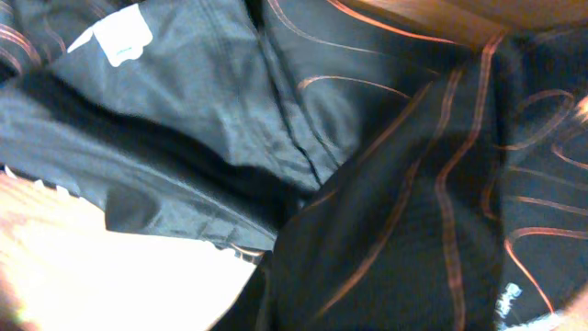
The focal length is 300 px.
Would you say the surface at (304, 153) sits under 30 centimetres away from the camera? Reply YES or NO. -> YES
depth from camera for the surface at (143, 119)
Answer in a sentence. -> The surface at (143, 119) sits about 16.2 centimetres away.
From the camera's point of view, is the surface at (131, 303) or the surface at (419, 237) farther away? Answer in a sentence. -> My answer is the surface at (131, 303).
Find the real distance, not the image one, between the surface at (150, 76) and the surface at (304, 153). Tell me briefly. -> Looks like 9.0 centimetres.
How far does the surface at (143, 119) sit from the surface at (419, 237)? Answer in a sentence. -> The distance is about 14.9 centimetres.
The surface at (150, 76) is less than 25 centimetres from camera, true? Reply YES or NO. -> YES
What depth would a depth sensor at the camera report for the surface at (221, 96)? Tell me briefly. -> Approximately 15.1 centimetres.
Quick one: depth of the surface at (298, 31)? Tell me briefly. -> Depth: 14.5 centimetres.
